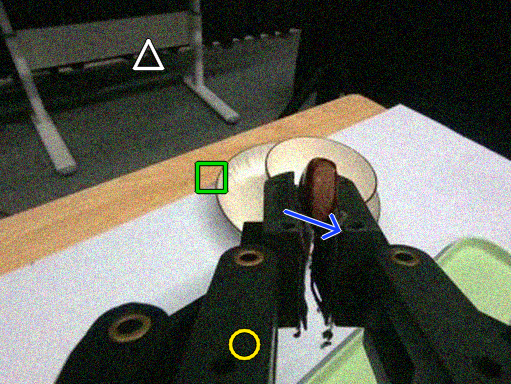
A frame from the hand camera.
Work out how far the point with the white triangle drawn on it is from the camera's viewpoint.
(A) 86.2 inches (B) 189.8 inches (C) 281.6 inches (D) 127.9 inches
(A) 86.2 inches
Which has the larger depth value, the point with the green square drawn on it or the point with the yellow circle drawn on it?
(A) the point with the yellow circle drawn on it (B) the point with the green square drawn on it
(B) the point with the green square drawn on it
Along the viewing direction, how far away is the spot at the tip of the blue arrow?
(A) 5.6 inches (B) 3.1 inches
(B) 3.1 inches
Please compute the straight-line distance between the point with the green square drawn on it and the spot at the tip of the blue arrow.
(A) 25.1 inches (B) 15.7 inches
(B) 15.7 inches
